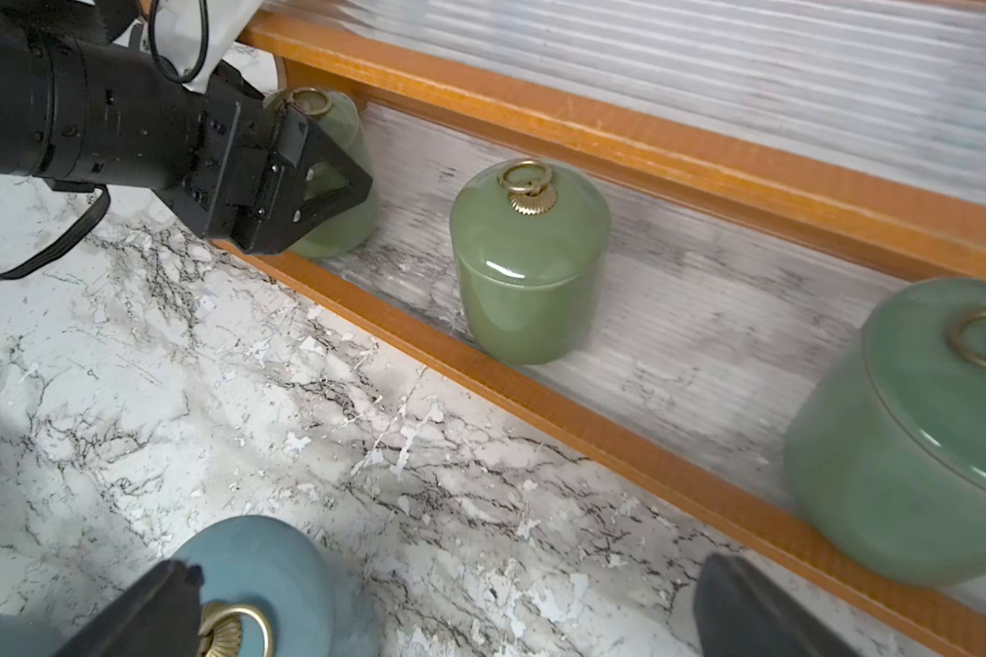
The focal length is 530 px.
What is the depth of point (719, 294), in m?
0.310
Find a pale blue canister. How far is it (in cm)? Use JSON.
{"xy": [276, 581], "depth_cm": 18.2}
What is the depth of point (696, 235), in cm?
33.4
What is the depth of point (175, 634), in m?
0.090
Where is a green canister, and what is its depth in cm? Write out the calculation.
Position in the image: (528, 210)
Edges: (530, 160), (530, 363)
Size in pixels = 363 - 160 = 203 px
Actual size ≈ 9.5 cm
Depth = focal length * actual size / size in pixels = 530 * 9.5 / 203 = 24.8 cm
